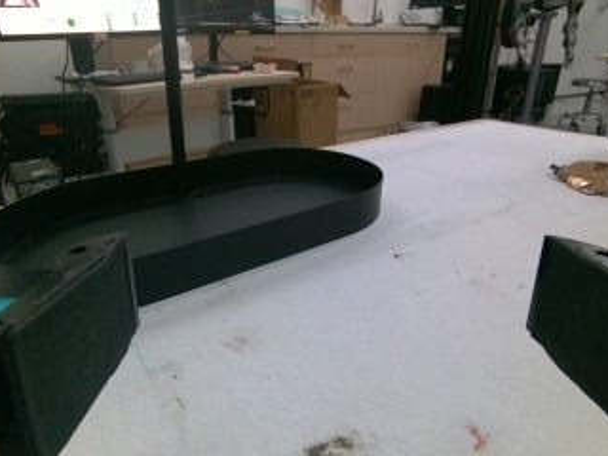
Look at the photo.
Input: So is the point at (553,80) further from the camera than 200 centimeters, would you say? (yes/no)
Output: Yes.
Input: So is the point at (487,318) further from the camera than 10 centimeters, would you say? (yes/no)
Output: Yes.
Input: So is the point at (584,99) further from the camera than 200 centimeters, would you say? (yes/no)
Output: Yes.
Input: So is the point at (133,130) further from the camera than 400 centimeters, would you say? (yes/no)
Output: No.
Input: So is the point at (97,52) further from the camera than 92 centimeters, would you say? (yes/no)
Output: Yes.
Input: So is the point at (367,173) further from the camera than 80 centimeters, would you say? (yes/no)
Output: No.
